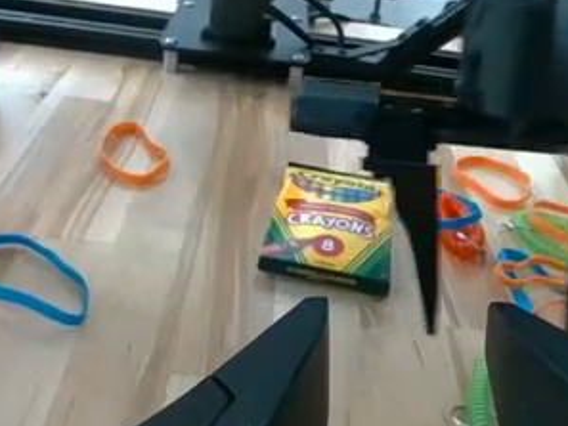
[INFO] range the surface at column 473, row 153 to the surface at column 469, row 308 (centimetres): 20.1
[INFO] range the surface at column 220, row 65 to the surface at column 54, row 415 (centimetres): 38.0
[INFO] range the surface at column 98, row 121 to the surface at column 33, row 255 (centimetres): 16.4
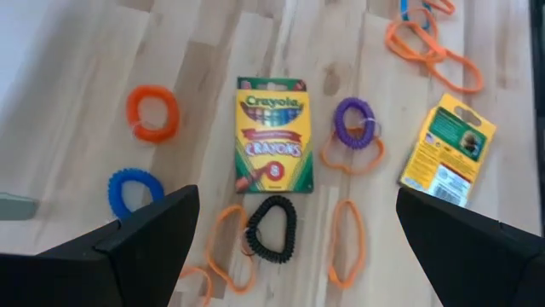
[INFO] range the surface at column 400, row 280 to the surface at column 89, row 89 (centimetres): 34.6
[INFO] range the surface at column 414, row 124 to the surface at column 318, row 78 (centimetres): 11.7
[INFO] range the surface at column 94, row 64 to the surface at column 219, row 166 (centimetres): 15.5
